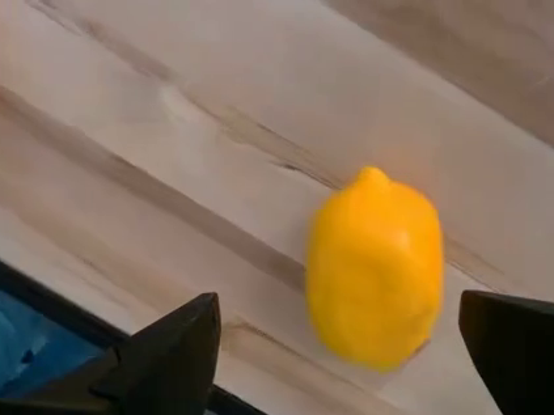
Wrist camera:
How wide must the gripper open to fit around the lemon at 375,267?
4.3 centimetres
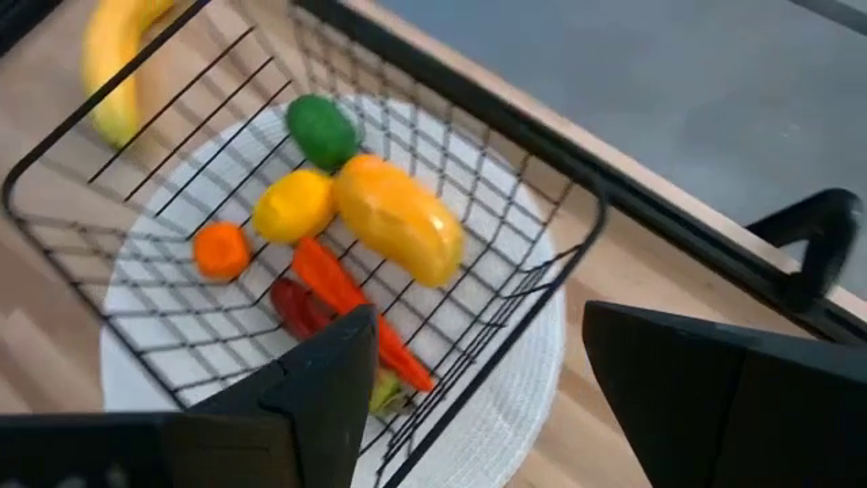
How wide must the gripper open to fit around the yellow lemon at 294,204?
6.6 centimetres
